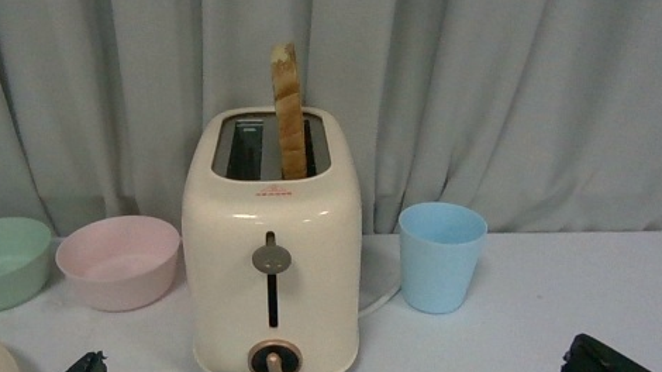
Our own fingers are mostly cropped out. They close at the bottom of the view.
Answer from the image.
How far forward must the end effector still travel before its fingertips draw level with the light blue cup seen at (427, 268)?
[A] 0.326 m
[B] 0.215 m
A
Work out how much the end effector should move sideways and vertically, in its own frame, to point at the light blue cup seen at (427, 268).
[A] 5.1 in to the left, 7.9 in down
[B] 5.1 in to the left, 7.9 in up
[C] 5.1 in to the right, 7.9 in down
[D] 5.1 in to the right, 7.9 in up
C
